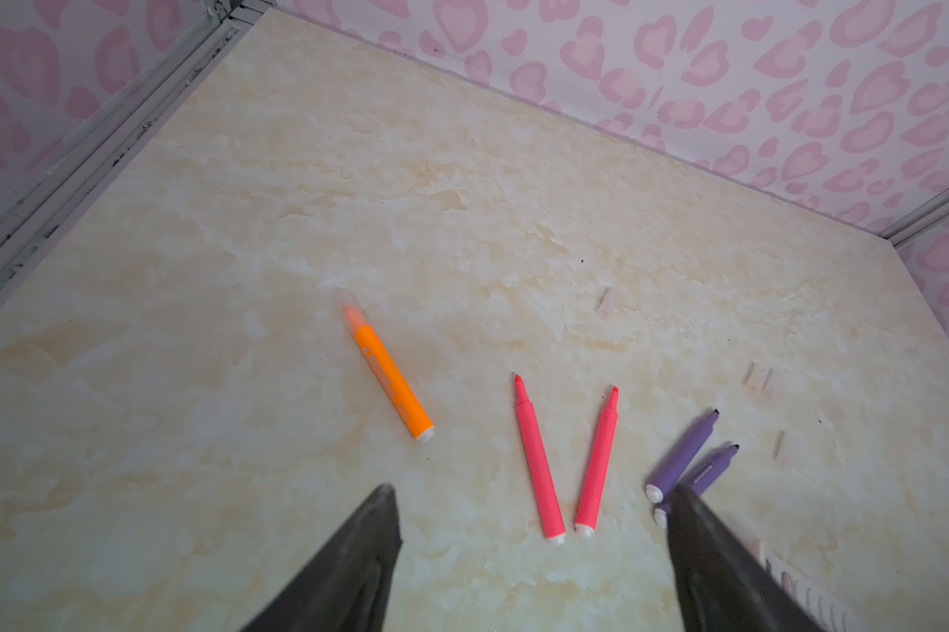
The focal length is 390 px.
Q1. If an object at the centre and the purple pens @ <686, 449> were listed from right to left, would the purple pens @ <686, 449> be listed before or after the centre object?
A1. before

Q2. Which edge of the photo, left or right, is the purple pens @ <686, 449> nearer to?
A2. right

